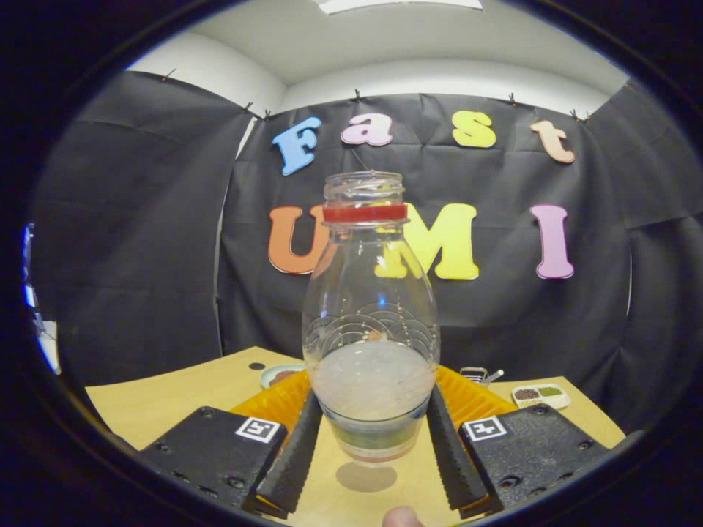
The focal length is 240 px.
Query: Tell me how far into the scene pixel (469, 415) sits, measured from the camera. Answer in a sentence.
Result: That's 0.077 meters.
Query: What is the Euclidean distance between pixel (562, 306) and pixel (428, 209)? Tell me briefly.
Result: 0.617 meters
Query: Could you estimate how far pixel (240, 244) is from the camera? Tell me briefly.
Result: 1.028 meters or so.
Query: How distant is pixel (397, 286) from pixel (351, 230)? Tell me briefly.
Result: Close to 0.030 meters.
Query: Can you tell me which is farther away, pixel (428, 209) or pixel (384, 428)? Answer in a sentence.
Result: Pixel (428, 209) lies farther out.
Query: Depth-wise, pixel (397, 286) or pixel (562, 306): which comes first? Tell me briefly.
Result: Pixel (397, 286).
